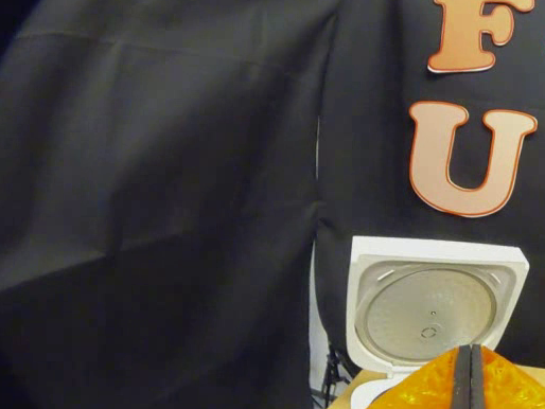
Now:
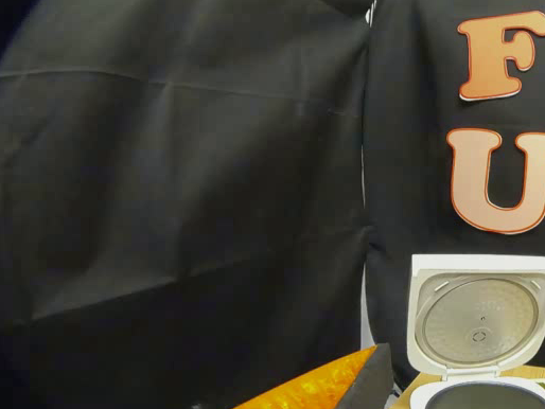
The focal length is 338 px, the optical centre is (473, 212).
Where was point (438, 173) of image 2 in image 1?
[398, 148]
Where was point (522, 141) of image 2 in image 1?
[490, 118]
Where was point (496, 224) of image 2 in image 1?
[456, 205]
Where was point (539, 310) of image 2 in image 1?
[497, 306]
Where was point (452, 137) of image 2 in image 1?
[415, 109]
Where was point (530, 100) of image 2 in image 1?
[504, 76]
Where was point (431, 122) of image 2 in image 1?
[395, 95]
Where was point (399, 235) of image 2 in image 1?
[353, 213]
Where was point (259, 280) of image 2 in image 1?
[198, 257]
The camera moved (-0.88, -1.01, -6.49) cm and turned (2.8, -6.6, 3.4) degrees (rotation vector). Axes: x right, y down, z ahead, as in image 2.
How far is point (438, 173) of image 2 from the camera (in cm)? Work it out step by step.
In image 1: (398, 148)
Lens distortion: too large to triangulate
Depth by eye ≈ 89.6 cm
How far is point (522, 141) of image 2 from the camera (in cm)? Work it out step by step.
In image 1: (490, 118)
Lens distortion: too large to triangulate
Depth by eye ≈ 79.7 cm
